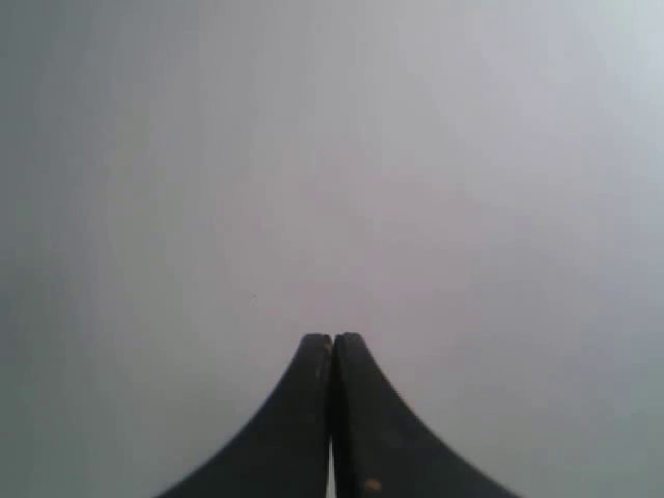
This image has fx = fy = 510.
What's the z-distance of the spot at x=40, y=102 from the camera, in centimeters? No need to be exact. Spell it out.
thirty-nine centimetres
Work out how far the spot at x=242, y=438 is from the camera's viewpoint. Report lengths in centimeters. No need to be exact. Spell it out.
seven centimetres
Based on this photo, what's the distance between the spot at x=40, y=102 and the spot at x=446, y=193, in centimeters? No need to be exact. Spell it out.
thirty-one centimetres
